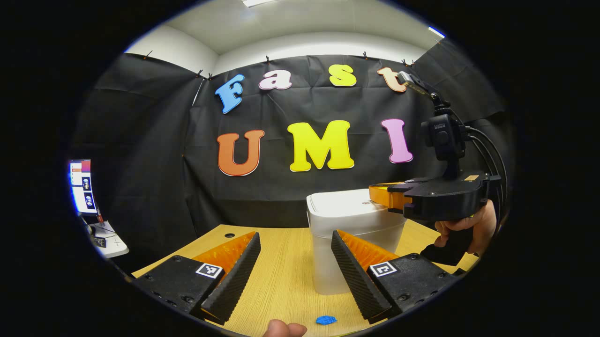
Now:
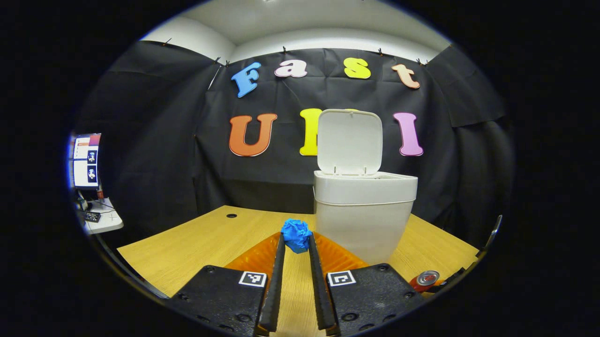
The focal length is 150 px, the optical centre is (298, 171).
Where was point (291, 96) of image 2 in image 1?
[277, 110]
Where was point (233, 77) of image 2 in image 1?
[217, 92]
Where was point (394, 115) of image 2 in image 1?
[382, 122]
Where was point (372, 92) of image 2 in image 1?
[359, 100]
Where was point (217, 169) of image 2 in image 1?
[209, 189]
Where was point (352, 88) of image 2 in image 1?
[338, 98]
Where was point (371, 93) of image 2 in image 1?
[358, 101]
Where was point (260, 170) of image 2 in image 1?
[252, 189]
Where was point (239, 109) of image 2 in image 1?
[225, 126]
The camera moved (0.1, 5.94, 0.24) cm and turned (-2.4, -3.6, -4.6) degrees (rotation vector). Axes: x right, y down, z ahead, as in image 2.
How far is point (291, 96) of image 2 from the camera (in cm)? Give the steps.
In image 1: (277, 110)
Lens distortion: too large to triangulate
Depth by eye ≈ 74.1 cm
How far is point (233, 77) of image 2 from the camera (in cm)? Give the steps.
In image 1: (217, 92)
Lens distortion: too large to triangulate
Depth by eye ≈ 77.3 cm
